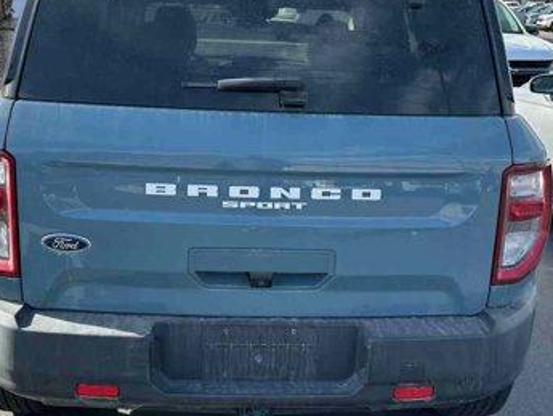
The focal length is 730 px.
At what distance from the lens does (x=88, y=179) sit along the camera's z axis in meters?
2.24

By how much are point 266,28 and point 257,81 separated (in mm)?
218

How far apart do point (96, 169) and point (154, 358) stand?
24.5 inches

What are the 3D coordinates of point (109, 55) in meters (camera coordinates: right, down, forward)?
(-0.54, -0.49, 2.33)

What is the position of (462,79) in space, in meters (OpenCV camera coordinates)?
(0.63, -0.43, 2.45)

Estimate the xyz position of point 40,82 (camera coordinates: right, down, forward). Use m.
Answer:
(-0.75, -0.40, 2.31)

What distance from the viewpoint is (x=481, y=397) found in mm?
2529

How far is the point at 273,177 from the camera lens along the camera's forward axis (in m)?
2.27

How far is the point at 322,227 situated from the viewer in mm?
2323

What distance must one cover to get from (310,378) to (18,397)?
119 centimetres

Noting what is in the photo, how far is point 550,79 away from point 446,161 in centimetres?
331

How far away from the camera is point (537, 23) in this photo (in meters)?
40.9

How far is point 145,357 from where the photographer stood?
7.53 ft

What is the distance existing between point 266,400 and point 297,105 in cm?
96

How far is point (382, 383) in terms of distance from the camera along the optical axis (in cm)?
239

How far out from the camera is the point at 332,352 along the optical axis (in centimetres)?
238

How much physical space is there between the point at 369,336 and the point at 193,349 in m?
0.57

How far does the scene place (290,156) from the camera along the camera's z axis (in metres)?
2.26
